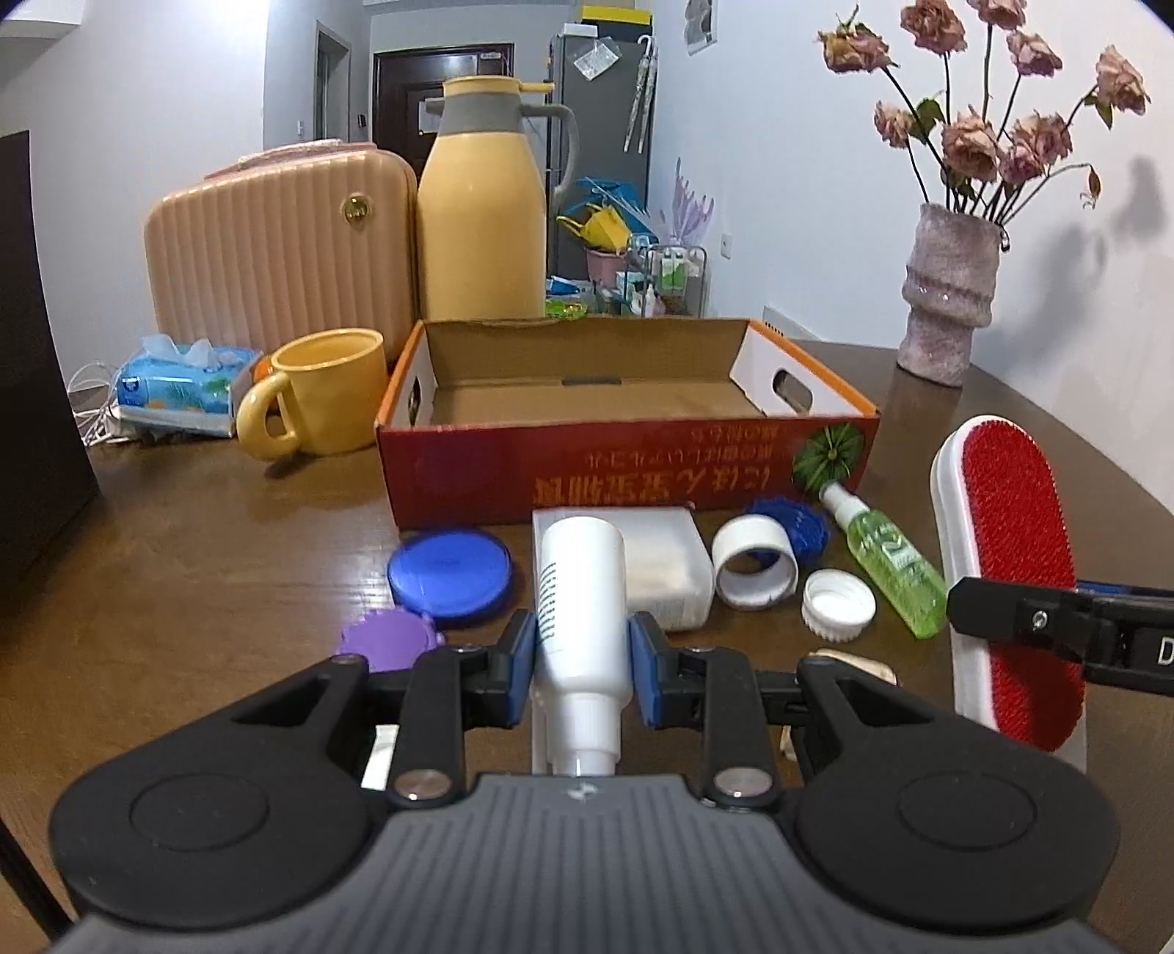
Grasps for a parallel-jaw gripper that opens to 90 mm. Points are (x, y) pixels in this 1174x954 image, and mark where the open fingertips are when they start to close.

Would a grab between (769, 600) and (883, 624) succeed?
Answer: No

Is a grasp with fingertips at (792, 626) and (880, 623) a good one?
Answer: Yes

